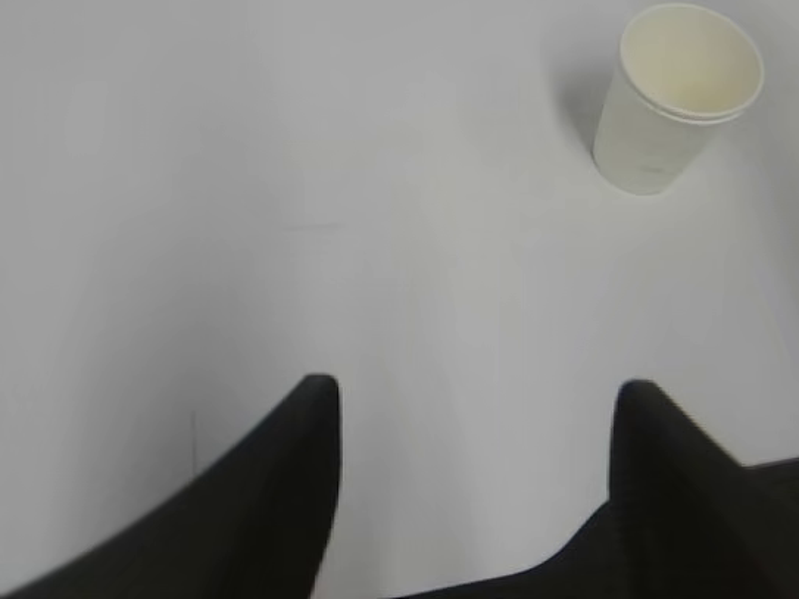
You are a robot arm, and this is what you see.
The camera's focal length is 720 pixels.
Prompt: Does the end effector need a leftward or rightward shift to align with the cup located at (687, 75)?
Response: right

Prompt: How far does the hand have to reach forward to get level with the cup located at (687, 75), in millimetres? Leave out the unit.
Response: 273

